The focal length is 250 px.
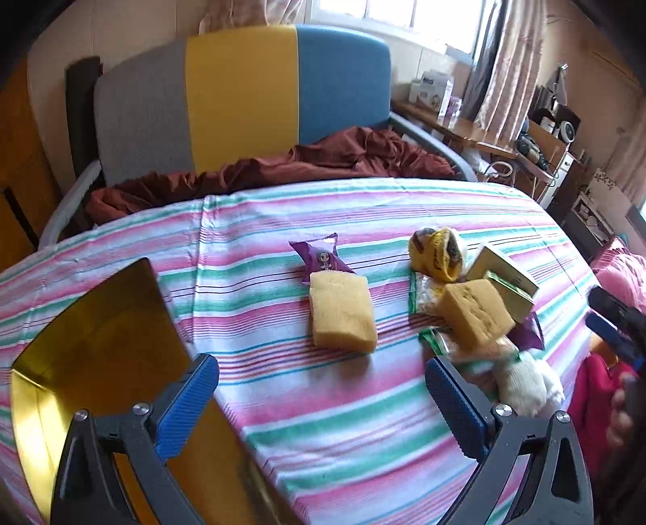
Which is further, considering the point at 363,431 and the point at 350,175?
the point at 350,175

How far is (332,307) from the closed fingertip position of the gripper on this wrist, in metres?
0.077

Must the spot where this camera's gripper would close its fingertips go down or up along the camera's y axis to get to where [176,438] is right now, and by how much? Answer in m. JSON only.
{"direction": "down", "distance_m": 0.020}

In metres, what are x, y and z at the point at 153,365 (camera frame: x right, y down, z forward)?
(-0.162, 0.081, 0.189)

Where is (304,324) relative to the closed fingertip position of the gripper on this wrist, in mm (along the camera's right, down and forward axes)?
(-16, 6, 103)

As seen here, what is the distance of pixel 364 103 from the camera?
2.453ft

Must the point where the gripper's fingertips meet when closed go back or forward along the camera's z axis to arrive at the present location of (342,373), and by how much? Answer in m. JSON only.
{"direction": "forward", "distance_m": 0.077}

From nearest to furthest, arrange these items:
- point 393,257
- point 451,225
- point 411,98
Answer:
point 393,257 < point 451,225 < point 411,98

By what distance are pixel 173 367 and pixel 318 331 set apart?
142 millimetres

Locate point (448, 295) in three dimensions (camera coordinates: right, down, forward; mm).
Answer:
(120, 13, 213)

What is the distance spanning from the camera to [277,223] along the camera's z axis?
0.319 m

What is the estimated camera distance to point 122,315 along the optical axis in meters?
0.214

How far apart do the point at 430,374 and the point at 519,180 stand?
215.6cm

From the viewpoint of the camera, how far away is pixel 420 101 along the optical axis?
0.957 metres

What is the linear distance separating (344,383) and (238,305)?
0.426 feet

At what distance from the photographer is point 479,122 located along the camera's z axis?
1089 mm

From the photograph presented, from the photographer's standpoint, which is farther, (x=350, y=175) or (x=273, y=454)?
(x=350, y=175)

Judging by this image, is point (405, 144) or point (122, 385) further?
point (405, 144)

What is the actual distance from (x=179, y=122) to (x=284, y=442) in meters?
0.897

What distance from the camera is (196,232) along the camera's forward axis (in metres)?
0.297

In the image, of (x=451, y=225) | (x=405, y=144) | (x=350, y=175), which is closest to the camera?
(x=451, y=225)

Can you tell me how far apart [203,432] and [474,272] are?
336 millimetres

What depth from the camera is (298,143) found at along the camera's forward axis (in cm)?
79.5

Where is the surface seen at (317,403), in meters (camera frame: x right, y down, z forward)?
(-0.003, 0.101, 0.188)

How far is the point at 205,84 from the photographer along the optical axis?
0.539m

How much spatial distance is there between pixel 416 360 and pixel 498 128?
1.739 meters

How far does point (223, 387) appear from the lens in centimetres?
18.8
